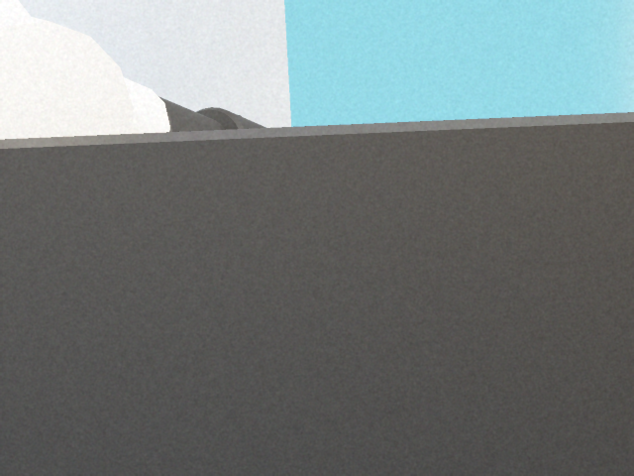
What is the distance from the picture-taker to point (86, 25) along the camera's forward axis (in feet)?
17.364

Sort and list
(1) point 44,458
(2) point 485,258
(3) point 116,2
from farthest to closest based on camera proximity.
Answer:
(3) point 116,2
(1) point 44,458
(2) point 485,258

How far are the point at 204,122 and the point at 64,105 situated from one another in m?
0.111

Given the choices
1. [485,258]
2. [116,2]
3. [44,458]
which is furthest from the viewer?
[116,2]

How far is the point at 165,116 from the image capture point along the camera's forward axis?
0.605 metres

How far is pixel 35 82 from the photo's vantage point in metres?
0.527

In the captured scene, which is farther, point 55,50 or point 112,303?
point 55,50

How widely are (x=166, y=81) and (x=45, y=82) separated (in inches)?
208.49

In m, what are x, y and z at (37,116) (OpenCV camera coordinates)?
(-0.123, -0.053, 0.531)

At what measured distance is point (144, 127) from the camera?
0.590 metres

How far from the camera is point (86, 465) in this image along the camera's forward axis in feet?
1.665

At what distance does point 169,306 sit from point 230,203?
0.164 ft

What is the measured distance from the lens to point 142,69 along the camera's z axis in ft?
18.384

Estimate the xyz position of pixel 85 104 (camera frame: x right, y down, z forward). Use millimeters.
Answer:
(-103, -60, 540)

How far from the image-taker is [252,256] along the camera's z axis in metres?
0.480

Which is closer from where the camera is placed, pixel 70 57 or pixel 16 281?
pixel 16 281

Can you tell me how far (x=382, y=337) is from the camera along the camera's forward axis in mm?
487

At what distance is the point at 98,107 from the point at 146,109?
5.4cm

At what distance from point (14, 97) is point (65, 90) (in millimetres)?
23

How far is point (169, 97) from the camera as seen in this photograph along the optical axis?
5778 millimetres

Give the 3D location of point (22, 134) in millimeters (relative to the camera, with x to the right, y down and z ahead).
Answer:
(-129, -45, 529)
